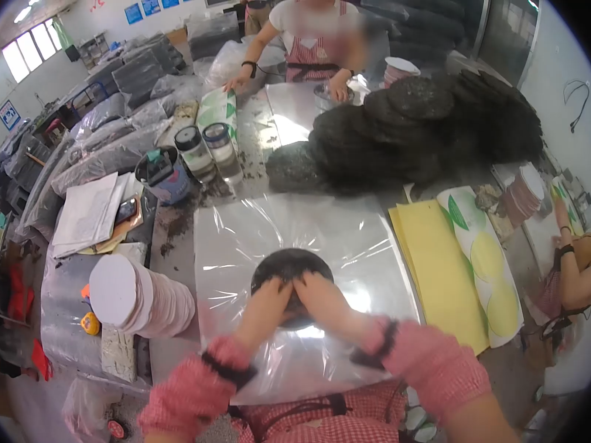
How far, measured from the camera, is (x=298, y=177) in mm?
606

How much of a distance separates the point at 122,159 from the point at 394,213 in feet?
3.22

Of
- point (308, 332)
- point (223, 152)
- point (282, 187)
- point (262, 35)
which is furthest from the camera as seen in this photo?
point (262, 35)

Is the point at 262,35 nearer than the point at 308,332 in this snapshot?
No

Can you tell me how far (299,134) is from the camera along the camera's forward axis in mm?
792

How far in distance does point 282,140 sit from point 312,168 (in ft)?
0.70

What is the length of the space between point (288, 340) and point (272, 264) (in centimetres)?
16.8

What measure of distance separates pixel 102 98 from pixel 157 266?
244.5cm

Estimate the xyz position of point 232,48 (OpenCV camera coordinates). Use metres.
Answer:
(-0.494, -1.454, 1.428)

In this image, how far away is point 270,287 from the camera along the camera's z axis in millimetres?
414

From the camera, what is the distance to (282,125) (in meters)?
0.80

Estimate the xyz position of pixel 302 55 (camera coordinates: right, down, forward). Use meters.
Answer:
(0.044, -0.775, 0.847)

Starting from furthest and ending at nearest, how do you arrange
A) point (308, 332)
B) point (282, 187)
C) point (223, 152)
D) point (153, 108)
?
1. point (153, 108)
2. point (282, 187)
3. point (223, 152)
4. point (308, 332)

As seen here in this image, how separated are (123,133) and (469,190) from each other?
1.42 metres

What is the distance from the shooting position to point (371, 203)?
61.5 cm

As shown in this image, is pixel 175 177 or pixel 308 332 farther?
pixel 175 177

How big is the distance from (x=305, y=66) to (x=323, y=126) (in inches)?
23.91

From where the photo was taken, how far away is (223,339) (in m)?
0.32

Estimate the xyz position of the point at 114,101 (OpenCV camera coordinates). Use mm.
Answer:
(-1664, -1135, 1375)

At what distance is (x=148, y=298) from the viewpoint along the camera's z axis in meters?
0.30

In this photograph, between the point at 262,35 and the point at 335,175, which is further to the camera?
the point at 262,35

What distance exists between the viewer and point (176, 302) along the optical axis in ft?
1.30

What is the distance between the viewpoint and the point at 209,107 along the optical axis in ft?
2.73
